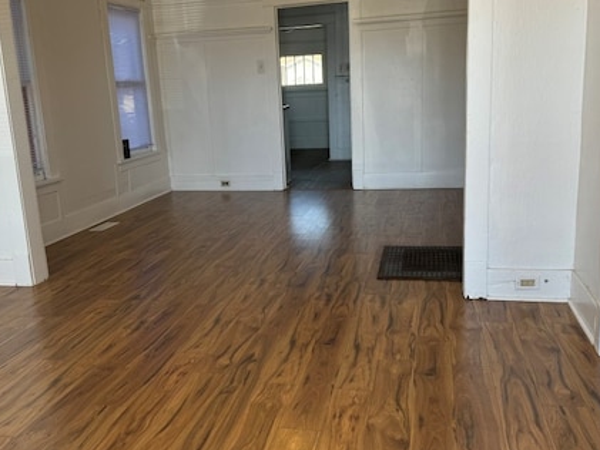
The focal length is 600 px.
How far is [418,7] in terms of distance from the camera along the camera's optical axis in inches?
267

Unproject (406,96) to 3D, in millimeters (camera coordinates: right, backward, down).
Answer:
(1247, -7059, -1511)

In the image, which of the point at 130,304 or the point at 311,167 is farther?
the point at 311,167

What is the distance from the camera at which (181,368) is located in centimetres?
286

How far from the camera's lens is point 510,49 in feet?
10.8

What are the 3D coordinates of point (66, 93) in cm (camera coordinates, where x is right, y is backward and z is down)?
(-223, -558, -125)

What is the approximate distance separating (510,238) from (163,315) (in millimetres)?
2089

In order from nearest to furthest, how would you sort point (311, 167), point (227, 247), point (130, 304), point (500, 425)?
point (500, 425), point (130, 304), point (227, 247), point (311, 167)

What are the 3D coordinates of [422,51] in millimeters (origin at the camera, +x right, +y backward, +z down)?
(1399, -6911, -1984)

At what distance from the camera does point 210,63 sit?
7.41 m

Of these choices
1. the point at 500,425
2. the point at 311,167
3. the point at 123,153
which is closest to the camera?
the point at 500,425

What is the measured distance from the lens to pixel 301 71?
444 inches

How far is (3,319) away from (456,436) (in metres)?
2.72

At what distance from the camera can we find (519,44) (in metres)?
3.27

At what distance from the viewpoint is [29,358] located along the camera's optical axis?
3.02 meters

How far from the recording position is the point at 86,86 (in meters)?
5.89

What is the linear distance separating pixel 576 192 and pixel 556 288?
56 centimetres

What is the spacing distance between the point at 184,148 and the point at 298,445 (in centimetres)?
597

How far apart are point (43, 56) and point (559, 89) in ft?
14.0

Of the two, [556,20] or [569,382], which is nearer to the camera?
[569,382]

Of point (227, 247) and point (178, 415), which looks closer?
point (178, 415)

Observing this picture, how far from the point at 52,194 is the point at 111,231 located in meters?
0.66

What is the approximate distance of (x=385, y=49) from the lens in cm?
697
